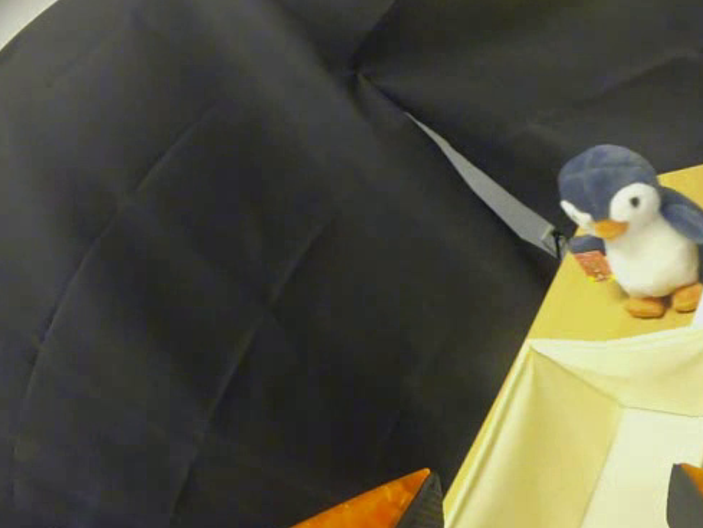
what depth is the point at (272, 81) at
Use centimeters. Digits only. 99.9
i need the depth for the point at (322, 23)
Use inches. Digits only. 37.8
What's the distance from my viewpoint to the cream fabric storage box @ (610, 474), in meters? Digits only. 0.360
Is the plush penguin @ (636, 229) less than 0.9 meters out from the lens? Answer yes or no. yes
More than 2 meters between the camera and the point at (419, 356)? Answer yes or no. no
